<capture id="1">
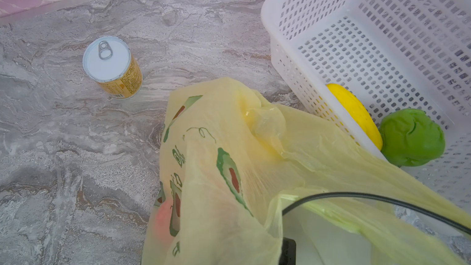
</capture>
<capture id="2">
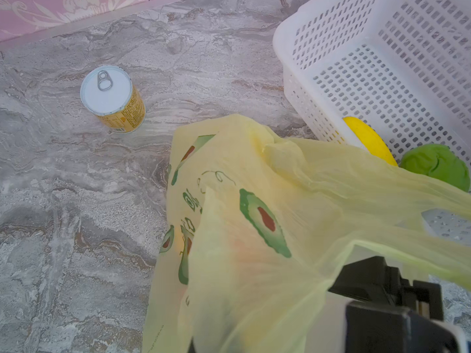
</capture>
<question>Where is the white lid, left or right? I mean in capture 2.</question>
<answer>left</answer>
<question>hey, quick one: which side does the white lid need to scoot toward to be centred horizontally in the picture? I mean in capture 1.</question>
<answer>right</answer>
